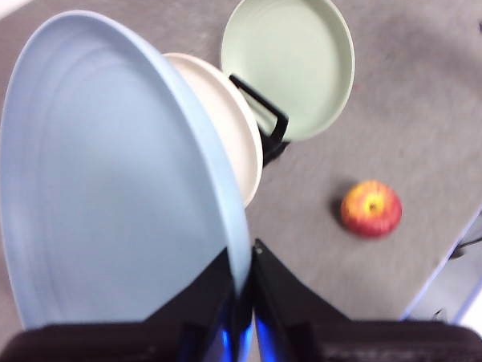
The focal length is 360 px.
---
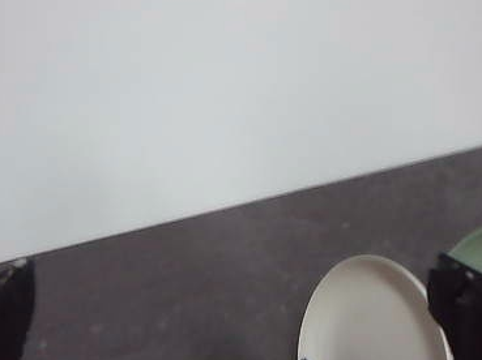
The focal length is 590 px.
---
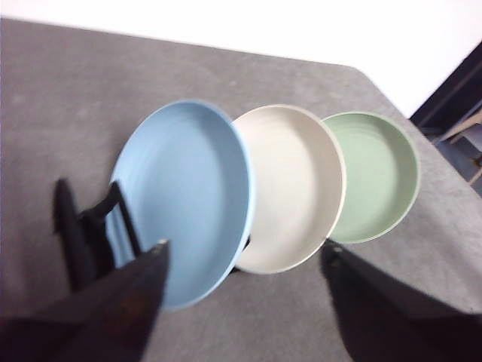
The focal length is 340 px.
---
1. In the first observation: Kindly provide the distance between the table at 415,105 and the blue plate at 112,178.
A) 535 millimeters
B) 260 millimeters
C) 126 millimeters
A)
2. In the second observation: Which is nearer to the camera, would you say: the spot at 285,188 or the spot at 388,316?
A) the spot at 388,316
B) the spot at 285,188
A)
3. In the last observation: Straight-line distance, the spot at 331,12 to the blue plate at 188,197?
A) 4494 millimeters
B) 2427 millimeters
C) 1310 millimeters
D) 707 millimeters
D)
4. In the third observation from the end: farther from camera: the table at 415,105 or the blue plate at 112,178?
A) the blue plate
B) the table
B)
